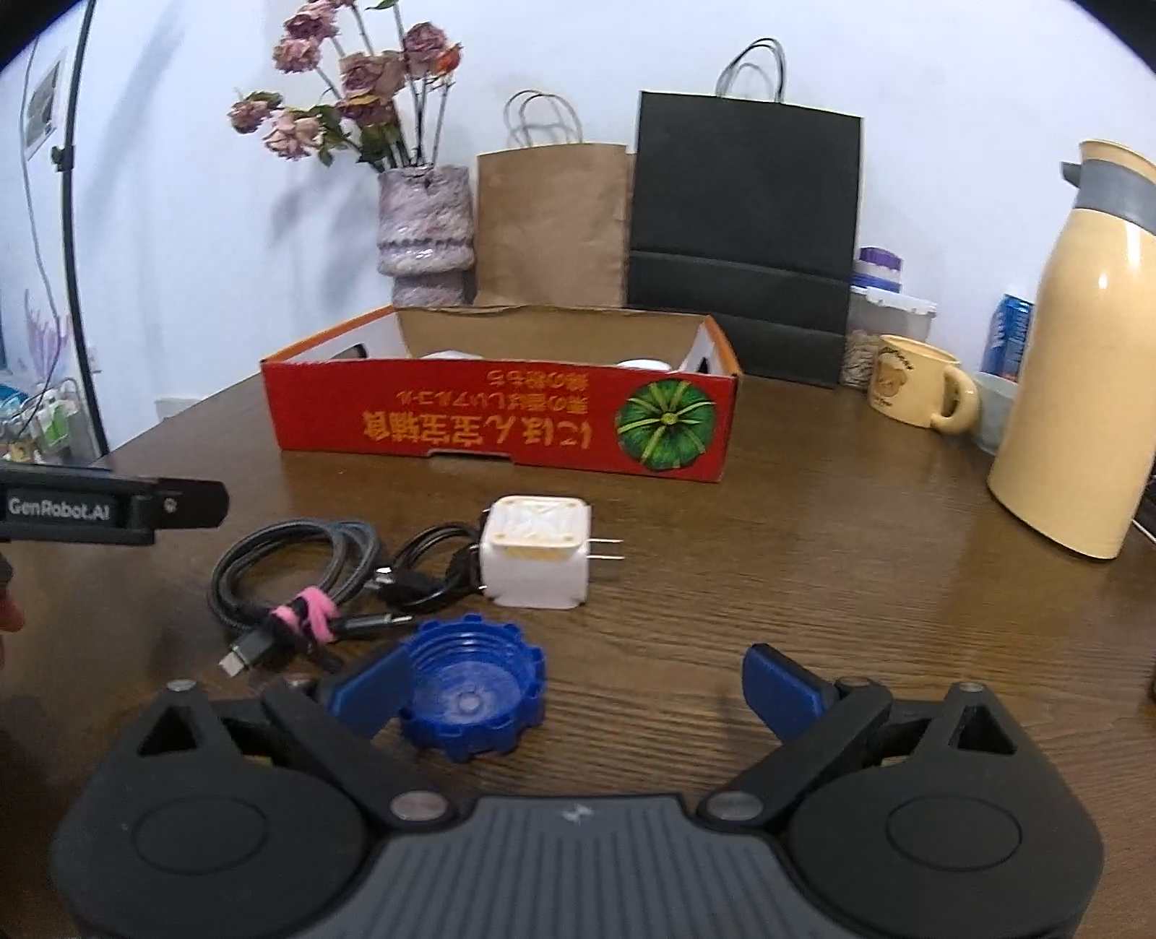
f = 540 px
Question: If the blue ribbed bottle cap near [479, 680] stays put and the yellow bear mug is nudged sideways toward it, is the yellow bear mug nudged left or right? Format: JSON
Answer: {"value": "left"}

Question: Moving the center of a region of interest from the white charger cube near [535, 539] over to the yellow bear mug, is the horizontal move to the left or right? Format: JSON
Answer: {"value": "right"}

